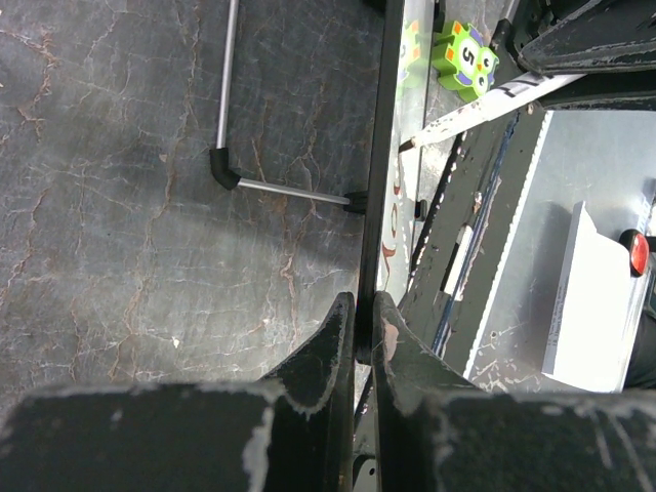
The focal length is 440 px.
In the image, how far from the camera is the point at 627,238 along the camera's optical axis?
629mm

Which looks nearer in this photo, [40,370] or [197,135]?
[40,370]

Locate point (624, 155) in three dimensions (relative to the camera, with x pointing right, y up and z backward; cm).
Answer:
(45.5, 13.9, -63.6)

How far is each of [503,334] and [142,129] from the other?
0.40 meters

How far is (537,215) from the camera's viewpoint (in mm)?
495

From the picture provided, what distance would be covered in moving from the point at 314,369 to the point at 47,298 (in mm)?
197

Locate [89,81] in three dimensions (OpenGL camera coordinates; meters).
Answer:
(-0.118, 0.082, -0.231)

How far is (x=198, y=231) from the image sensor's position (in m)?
0.27

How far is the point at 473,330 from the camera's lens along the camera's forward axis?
1.415 ft

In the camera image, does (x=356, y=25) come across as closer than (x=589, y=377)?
Yes

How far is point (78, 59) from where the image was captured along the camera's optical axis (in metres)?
0.23

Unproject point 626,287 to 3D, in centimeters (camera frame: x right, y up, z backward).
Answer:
(44.7, -6.2, -61.9)

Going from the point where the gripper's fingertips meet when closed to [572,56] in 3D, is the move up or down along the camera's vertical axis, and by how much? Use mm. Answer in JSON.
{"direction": "up", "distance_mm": 83}

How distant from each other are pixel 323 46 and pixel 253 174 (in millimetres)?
106

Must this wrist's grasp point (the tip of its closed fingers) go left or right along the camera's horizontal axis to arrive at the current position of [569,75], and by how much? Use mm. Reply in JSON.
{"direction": "right", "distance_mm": 72}

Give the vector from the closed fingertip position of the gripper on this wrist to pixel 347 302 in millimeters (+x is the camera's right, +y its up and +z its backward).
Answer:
(-6, 2, 17)

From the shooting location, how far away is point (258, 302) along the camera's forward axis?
0.974ft

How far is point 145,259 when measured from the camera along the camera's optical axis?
0.832ft

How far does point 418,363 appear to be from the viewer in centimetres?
8.6

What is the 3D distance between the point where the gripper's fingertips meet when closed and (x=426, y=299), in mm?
260

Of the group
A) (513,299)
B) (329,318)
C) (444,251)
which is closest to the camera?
(329,318)

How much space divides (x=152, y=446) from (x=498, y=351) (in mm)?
488

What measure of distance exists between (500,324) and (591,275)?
180 mm

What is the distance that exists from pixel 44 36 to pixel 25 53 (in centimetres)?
1.2

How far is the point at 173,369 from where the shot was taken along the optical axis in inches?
10.54

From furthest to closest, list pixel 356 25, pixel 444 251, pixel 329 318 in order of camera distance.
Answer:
pixel 444 251 → pixel 356 25 → pixel 329 318

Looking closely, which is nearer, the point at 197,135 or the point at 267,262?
the point at 197,135
